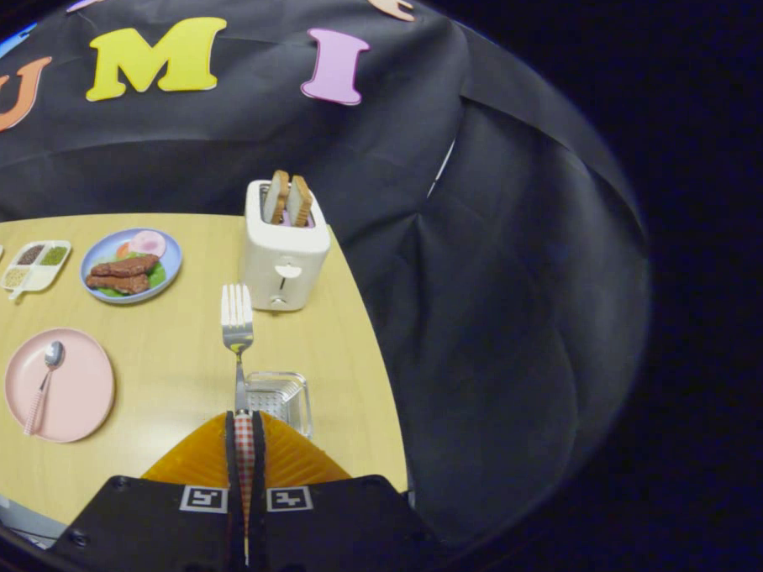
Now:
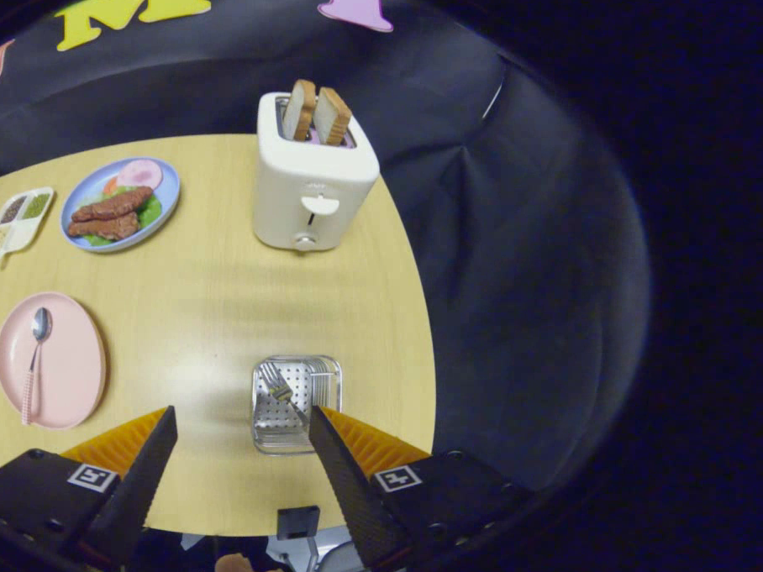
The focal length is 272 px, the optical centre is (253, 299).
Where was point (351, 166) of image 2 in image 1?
[312, 242]
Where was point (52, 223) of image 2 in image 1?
[70, 273]
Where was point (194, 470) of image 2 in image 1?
hidden
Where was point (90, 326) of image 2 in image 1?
[104, 359]
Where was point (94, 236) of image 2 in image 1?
[109, 289]
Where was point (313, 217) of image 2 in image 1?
[283, 281]
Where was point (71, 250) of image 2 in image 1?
[87, 298]
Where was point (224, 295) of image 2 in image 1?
[215, 343]
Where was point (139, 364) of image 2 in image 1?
[141, 394]
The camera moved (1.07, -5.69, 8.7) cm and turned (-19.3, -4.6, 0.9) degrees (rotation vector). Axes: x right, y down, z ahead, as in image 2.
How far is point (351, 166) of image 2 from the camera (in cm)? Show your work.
In image 1: (312, 242)
Lens distortion: too large to triangulate
Estimated depth ≈ 21.8 cm
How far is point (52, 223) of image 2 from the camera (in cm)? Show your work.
In image 1: (70, 273)
Lens distortion: too large to triangulate
Estimated depth ≈ 36.6 cm
